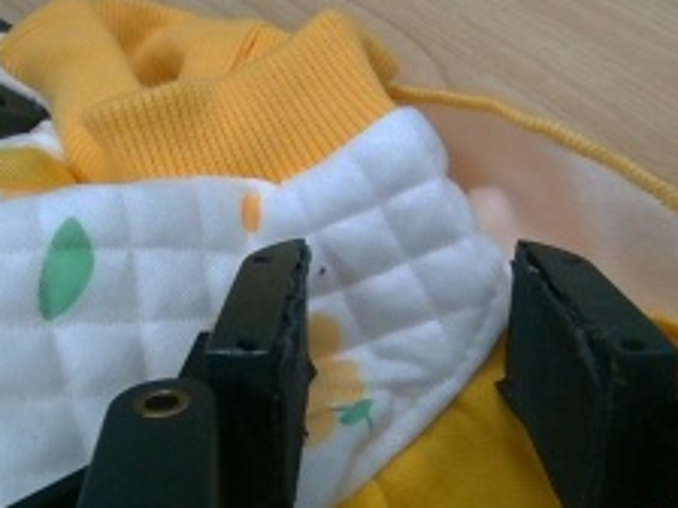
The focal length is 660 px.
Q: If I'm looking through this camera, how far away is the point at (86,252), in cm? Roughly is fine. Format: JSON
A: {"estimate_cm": 10}
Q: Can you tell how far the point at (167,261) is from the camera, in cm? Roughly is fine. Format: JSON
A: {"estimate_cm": 10}
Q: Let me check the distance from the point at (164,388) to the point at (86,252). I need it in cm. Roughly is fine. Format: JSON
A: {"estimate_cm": 4}
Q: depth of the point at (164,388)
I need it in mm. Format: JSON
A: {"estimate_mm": 70}
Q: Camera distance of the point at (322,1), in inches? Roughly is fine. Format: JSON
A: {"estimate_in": 9}
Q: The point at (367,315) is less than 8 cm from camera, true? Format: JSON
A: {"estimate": false}
